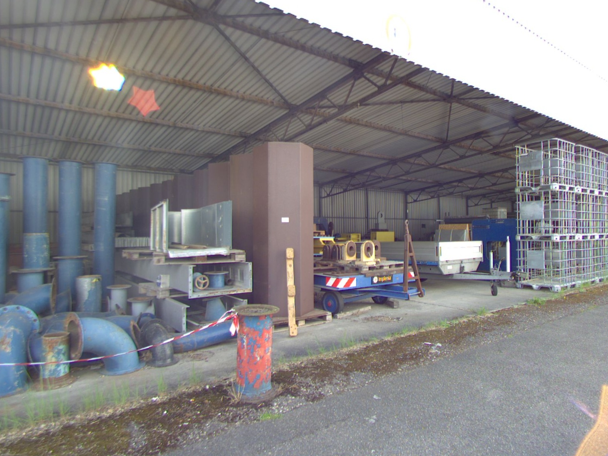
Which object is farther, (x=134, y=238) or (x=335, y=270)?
(x=134, y=238)

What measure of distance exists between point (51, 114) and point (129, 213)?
3320 mm

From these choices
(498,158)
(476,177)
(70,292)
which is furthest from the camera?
(476,177)

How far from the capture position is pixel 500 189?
29578 mm

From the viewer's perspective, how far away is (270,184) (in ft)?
19.5

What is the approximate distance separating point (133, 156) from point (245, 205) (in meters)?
11.1

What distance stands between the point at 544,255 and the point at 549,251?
1.63 meters

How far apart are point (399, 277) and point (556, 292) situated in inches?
155

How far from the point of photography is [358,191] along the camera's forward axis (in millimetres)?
24910

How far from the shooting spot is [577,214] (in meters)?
9.60

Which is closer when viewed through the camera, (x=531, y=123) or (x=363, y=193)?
(x=531, y=123)

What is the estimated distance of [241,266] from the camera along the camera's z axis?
5.74 meters

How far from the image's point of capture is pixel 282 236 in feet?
19.5

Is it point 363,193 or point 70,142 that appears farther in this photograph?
point 363,193

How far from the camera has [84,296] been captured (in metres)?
5.81

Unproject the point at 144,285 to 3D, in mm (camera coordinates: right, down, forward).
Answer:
(-2371, 829, 6132)

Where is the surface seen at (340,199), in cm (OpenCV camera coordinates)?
(219, -166, 2401)

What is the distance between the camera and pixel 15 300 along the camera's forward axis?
506 cm

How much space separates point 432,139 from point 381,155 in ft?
7.93

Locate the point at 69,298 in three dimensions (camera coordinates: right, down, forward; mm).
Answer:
(-3271, 942, 5801)

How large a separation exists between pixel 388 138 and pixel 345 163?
12.2 feet

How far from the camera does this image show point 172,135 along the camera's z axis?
1393cm

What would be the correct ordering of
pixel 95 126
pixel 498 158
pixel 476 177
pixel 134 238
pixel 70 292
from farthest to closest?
pixel 476 177
pixel 498 158
pixel 95 126
pixel 134 238
pixel 70 292
